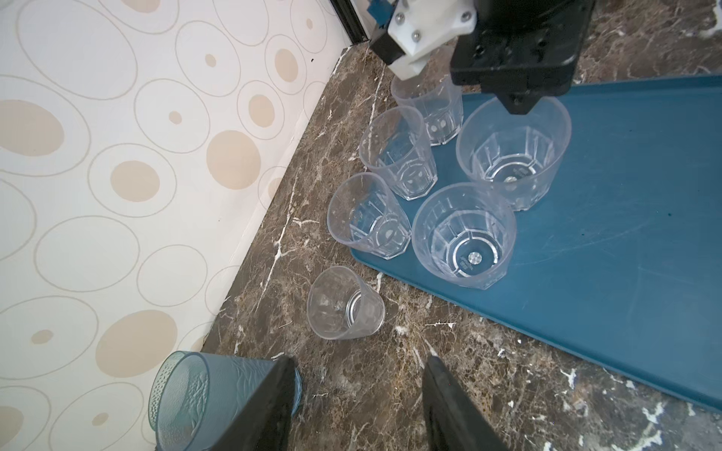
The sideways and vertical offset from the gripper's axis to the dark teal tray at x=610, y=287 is 21.9 cm right and 5.7 cm down.
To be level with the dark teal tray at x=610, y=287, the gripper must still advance 11.0 cm.
